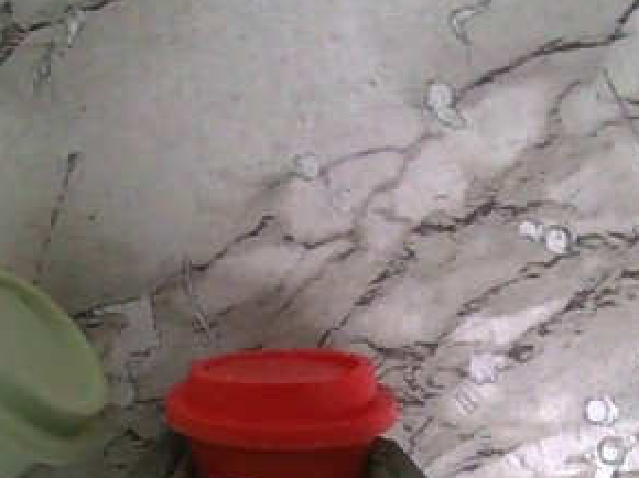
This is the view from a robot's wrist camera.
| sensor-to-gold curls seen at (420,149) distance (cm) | no gold curls in view |
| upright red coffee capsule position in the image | (280,402) |
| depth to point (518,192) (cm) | 16.1 |
